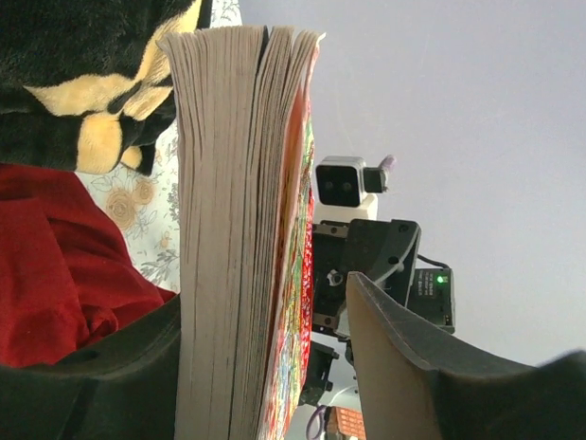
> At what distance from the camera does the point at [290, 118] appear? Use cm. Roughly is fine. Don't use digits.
Nine centimetres
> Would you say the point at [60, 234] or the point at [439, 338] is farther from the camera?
The point at [60, 234]
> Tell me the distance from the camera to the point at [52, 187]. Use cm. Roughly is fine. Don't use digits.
Thirty-two centimetres
